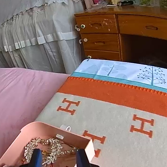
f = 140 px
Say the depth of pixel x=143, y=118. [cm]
The camera is 26.8 cm from pixel x=143, y=118.
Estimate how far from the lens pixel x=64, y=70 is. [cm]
It's roughly 138.4 cm from the lens.
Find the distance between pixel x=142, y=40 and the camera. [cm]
Estimated at 120.2 cm.
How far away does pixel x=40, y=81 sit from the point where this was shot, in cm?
Close to 69.6 cm.
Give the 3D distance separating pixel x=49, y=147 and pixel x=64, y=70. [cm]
Around 117.9 cm, point to point.
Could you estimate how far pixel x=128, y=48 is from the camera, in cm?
That's 118.6 cm.
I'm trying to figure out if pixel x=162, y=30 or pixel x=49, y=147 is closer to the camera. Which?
I'd say pixel x=49, y=147.
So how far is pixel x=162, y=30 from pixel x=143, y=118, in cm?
Close to 82.7 cm.
